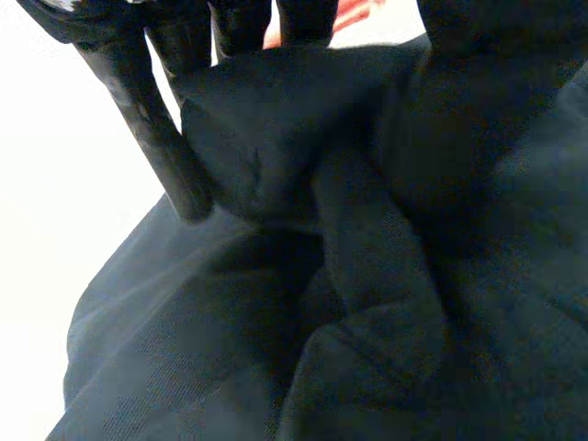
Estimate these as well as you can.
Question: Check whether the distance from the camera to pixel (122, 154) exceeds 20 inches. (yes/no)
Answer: yes

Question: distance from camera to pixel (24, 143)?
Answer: 21.8 inches

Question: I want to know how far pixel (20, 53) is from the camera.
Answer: 21.8 inches

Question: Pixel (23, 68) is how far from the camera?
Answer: 21.9 inches

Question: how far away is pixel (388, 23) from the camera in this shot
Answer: 17.8 inches

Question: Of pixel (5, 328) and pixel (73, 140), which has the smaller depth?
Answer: pixel (5, 328)

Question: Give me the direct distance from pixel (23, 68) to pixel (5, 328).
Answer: 15.6 inches

